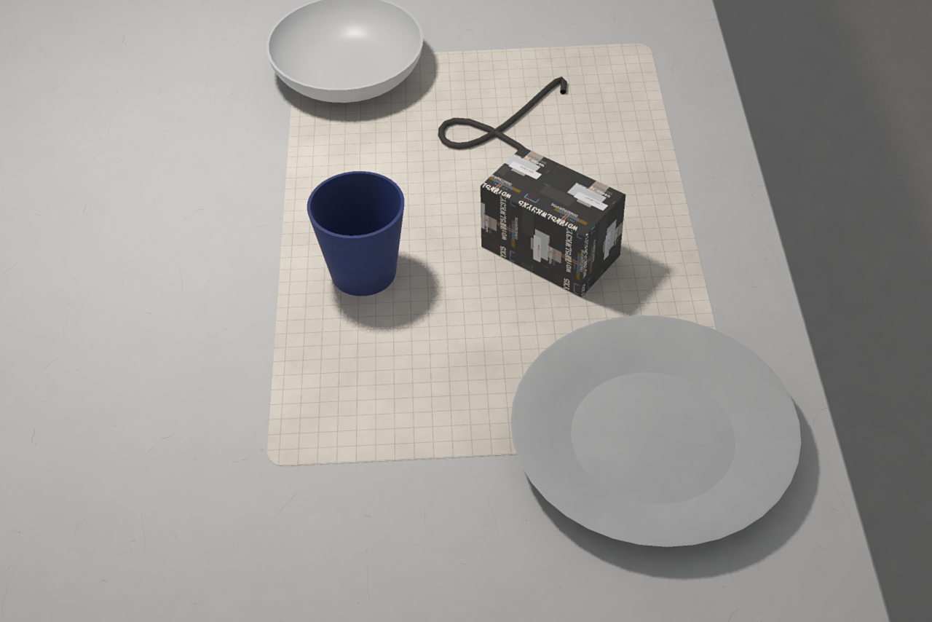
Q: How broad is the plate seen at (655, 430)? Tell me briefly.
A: 0.8 feet, roughly.
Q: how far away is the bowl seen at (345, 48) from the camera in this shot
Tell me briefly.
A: About 4.8 feet.
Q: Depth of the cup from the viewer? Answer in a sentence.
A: Its depth is about 4.0 feet.
